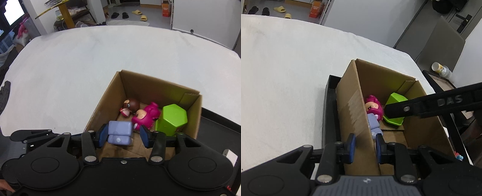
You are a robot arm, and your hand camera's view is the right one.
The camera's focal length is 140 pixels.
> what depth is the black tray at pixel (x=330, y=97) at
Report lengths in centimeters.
Around 28.3 centimeters.
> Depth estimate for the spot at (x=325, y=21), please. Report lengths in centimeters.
Around 136.5 centimeters.
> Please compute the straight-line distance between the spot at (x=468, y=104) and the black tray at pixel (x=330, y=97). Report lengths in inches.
Around 9.6 inches.
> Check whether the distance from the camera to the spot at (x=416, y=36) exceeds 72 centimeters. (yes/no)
Yes.
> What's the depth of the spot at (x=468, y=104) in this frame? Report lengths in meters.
Around 0.088 meters.
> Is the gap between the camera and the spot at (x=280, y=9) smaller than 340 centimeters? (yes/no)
Yes.
